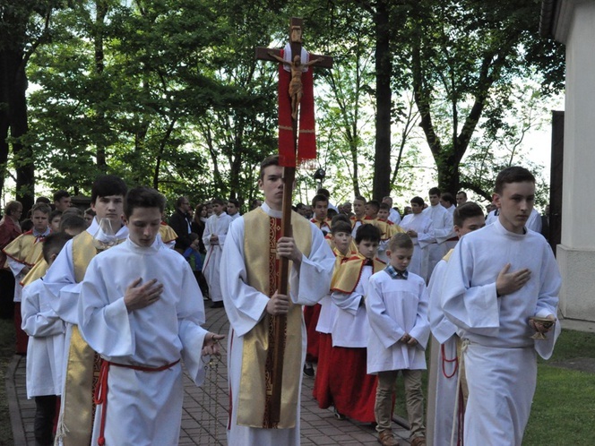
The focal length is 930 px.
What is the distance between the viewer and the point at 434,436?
22.0 feet

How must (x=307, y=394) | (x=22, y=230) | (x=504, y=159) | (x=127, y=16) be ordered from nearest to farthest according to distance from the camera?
(x=307, y=394) < (x=22, y=230) < (x=127, y=16) < (x=504, y=159)

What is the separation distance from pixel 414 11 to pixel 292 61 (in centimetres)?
1673

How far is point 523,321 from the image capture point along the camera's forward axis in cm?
542

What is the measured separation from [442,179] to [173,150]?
11.6 meters

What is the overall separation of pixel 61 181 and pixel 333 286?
12460 mm

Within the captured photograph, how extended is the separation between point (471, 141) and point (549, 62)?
16445mm

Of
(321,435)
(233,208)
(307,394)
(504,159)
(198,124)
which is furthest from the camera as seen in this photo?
(504,159)

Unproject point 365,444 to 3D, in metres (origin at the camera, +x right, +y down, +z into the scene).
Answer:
(0.57, 1.87, 7.81)

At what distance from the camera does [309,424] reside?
28.1ft

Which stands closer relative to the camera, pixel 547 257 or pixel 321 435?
pixel 547 257

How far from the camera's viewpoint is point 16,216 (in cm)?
1559

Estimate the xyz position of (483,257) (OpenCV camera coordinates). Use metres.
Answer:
(1.11, 0.21, 5.54)

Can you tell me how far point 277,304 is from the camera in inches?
226

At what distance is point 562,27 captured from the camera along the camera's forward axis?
50.1 feet

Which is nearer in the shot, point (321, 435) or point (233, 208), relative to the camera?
point (321, 435)

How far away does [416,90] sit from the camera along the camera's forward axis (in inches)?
1051

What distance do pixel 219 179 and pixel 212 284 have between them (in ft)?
32.0

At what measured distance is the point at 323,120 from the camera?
4738cm

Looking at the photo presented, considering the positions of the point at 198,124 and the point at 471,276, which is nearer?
the point at 471,276

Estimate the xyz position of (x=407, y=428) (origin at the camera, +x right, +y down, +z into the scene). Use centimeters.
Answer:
(99, 185, 835)

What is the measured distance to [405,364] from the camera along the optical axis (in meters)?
7.82

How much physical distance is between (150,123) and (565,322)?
13.0 m
